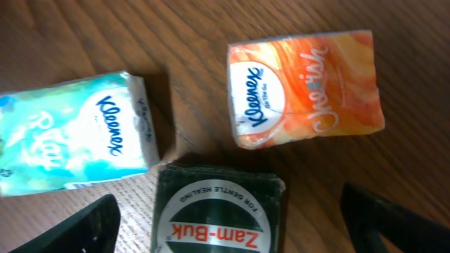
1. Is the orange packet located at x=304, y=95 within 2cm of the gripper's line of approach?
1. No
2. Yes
1
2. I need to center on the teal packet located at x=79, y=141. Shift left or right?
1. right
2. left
2
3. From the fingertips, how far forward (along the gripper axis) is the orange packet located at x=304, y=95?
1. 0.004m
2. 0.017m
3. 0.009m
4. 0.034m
4
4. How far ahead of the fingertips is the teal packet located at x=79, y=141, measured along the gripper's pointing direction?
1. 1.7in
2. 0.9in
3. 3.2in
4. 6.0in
2
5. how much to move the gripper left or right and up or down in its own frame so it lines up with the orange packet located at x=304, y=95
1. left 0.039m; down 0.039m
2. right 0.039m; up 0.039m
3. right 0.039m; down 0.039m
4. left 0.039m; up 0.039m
2
